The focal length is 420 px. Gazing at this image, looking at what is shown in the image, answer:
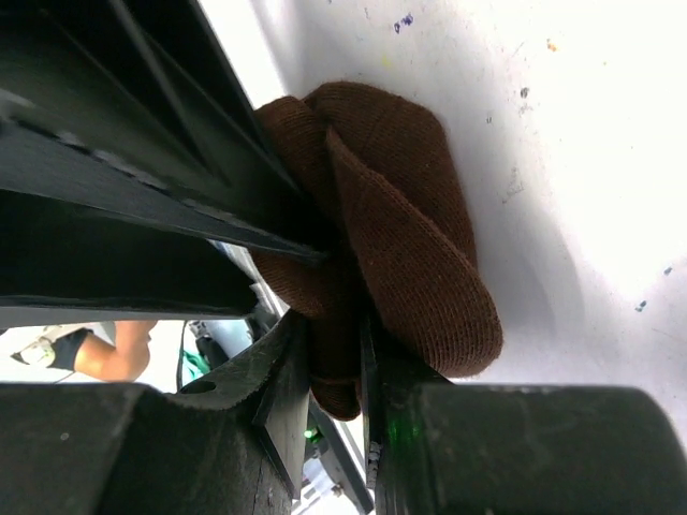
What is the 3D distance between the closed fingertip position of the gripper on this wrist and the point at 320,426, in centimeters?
21.5

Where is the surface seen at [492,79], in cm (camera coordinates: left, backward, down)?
(-2.8, -8.3, -3.5)

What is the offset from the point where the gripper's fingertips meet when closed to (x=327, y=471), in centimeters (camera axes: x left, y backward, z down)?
(1.8, -25.0, 18.8)

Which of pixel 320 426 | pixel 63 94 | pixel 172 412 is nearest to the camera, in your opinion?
pixel 172 412

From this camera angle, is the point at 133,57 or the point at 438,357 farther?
the point at 438,357

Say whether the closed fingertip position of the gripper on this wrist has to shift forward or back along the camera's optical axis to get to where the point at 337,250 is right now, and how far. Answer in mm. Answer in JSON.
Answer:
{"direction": "back", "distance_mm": 30}

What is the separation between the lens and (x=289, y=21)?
0.416ft

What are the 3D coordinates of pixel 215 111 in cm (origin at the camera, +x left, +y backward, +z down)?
(3.3, -10.2, -3.5)

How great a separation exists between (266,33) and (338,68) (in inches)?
1.51

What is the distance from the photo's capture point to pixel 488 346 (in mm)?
103

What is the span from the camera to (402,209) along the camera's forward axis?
101mm

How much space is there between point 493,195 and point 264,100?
10.6cm

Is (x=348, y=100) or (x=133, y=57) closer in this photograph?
(x=133, y=57)

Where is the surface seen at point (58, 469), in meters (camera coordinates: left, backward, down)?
(0.021, -0.030, 0.015)

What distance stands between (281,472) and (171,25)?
0.326 feet

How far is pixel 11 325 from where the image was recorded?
9.9 centimetres

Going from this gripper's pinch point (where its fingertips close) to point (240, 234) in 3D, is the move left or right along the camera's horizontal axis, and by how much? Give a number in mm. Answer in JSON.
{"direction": "left", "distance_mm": 19}

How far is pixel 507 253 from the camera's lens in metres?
0.102

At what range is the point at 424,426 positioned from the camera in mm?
32

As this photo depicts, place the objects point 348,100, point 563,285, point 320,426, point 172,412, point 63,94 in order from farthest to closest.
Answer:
point 320,426 → point 348,100 → point 563,285 → point 63,94 → point 172,412

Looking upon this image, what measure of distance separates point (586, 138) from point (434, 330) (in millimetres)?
52

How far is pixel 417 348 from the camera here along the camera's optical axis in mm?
101

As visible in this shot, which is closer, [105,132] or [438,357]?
[105,132]

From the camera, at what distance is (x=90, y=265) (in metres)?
0.103

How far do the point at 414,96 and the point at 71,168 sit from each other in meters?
0.073

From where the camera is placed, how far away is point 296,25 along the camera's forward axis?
125 millimetres
